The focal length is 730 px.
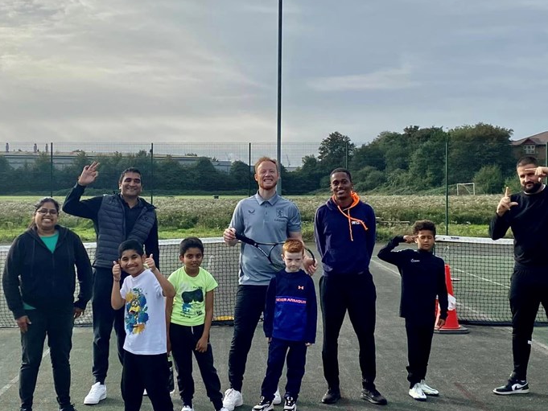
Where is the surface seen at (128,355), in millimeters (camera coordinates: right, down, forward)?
(-1023, 1056, 5138)

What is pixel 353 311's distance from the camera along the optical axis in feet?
20.0

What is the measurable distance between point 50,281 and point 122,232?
818mm

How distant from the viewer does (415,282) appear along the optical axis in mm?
6313

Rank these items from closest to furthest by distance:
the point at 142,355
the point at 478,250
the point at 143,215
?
the point at 142,355
the point at 143,215
the point at 478,250

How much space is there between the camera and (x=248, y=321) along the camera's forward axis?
5853mm

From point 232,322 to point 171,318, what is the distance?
4257mm

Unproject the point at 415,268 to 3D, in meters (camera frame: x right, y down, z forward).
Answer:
(1.21, 0.54, 6.37)

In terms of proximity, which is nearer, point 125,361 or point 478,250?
point 125,361

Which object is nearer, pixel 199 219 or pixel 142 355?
pixel 142 355

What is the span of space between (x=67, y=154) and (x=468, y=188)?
46.3ft

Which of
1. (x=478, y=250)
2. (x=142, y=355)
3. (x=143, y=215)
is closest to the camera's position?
(x=142, y=355)

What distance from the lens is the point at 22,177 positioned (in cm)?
2612

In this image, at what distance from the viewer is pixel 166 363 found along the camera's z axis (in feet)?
17.0

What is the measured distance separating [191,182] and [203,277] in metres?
19.1

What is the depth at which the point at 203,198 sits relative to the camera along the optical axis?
24338 mm

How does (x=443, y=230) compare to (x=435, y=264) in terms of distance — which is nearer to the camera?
(x=435, y=264)

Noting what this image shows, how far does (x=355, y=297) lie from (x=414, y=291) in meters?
0.60

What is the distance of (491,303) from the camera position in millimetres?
12119

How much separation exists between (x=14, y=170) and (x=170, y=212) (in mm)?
6358

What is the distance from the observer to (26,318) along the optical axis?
5.29 m

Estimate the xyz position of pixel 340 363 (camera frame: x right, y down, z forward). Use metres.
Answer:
(0.69, 1.63, 7.64)

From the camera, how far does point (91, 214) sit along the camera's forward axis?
6.05 metres
